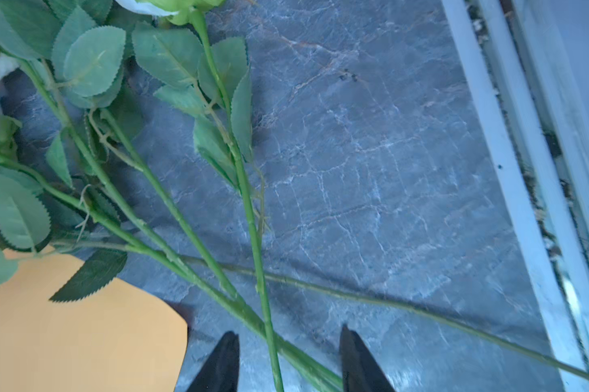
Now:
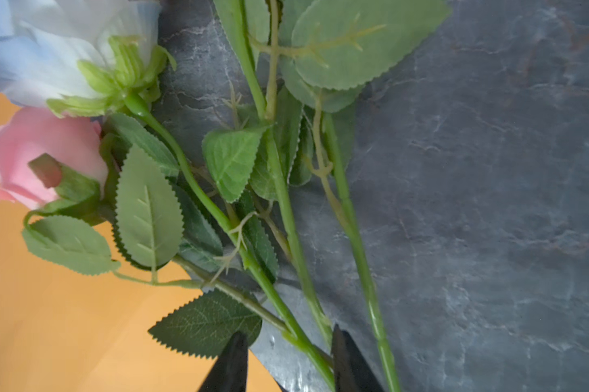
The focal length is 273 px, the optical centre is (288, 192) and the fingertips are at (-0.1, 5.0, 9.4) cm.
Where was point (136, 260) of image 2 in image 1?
[19, 247]
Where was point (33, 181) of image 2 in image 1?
out of view
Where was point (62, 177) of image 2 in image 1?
out of view
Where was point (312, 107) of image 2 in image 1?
[90, 108]
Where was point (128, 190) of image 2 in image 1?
out of view
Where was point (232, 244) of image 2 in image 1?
[85, 213]
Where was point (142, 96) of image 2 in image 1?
[3, 152]
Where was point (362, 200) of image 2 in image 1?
[161, 153]
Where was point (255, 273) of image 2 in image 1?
[103, 222]
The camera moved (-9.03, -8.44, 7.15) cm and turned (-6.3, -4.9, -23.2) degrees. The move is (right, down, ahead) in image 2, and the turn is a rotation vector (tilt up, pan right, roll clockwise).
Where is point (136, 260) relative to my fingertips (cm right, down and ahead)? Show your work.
Same point in image 1: (19, 247)
Lens distortion: small
Corrected for the turn = (19, 247) rotated by (6.3, 4.9, 23.2) degrees = (66, 117)
Shift in y = 117 - 260 = -143 px
Pixels from centre = 117 - 192 = -75 px
Depth = (focal length * move down - pixels from centre * move ahead) / shift = (273 * (-8.44) - (-75) * 7.15) / (-143) = (-2304.12 - (-536.25)) / (-143) = -1767.87 / (-143) = 12.4 cm
Right of the camera ~ -7.0 cm
Down from the camera ~ 2.9 cm
From the fingertips = (right, down, depth) - fingertips = (-7.0, 2.9, 12.4) - (-0.1, 5.0, 9.4) = (-6.9, -2.1, 3.0) cm
Would closing now pinch that exact spot? no
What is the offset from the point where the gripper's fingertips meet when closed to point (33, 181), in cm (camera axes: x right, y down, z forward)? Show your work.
Same point in image 1: out of view, so can't triangulate
Depth ~ 12.6 cm
Right of the camera = (x - centre x) * depth / focal length = (33 - 288) * 12.6 / 273 = -11.8 cm
Down from the camera = (y - centre y) * depth / focal length = (181 - 192) * 12.6 / 273 = -0.5 cm
From the fingertips = (right, down, depth) - fingertips = (-11.8, -0.5, 12.6) - (-0.1, 5.0, 9.4) = (-11.7, -5.5, 3.2) cm
Would closing now pinch that exact spot? no
